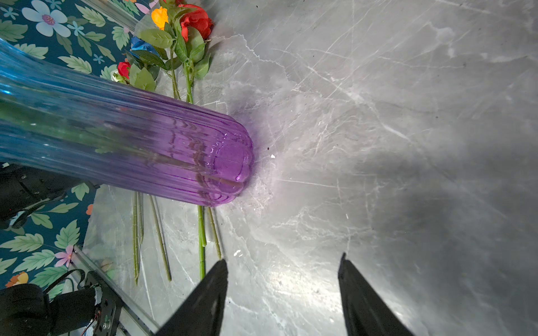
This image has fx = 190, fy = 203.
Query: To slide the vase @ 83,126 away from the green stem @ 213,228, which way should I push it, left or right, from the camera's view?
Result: left
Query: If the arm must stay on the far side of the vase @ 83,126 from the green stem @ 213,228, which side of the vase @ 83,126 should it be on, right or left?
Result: left
